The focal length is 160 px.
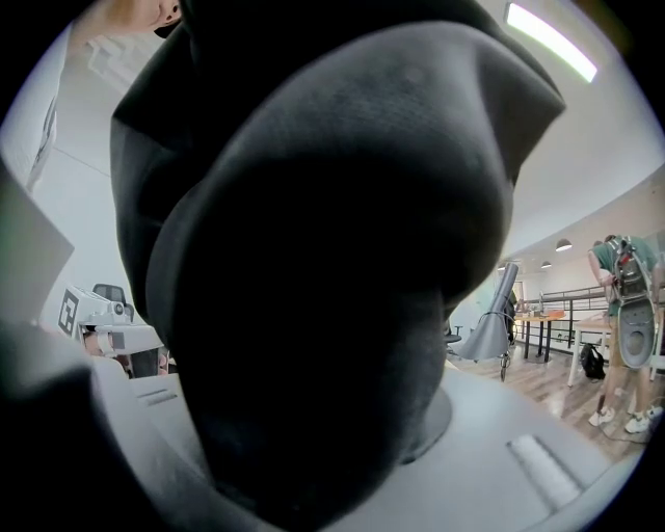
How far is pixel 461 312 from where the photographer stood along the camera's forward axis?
10.344ft

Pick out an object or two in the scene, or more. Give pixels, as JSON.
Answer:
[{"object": "black garment", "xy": [322, 270]}]
